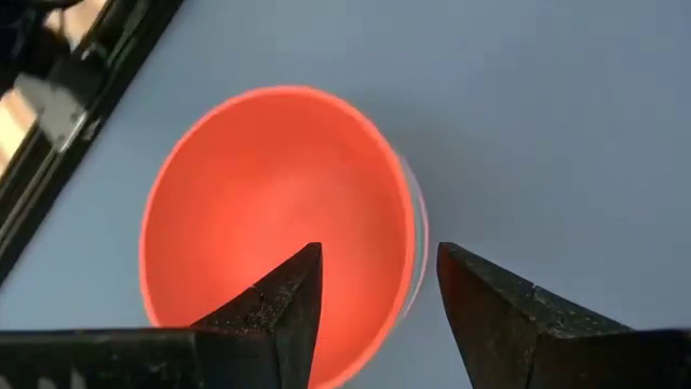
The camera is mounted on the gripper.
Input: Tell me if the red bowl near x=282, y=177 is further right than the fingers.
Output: no
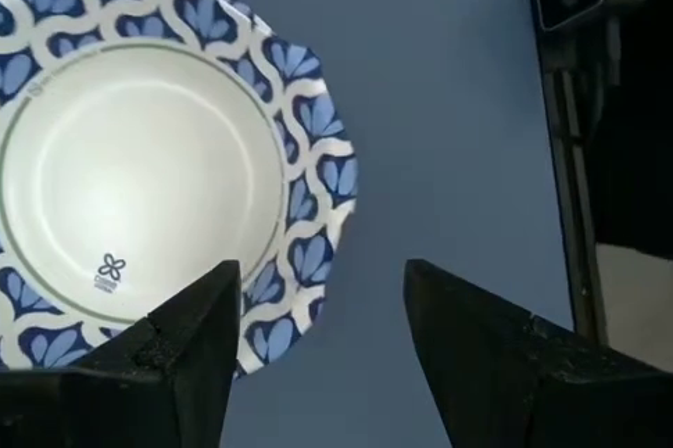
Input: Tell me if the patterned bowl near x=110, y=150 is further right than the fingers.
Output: no
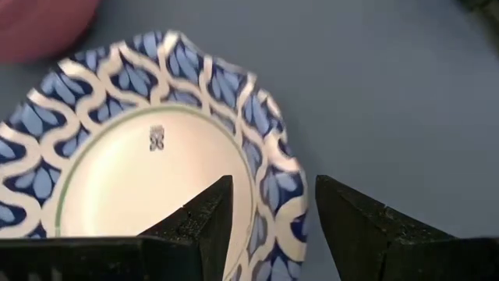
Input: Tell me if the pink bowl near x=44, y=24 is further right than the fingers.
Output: no
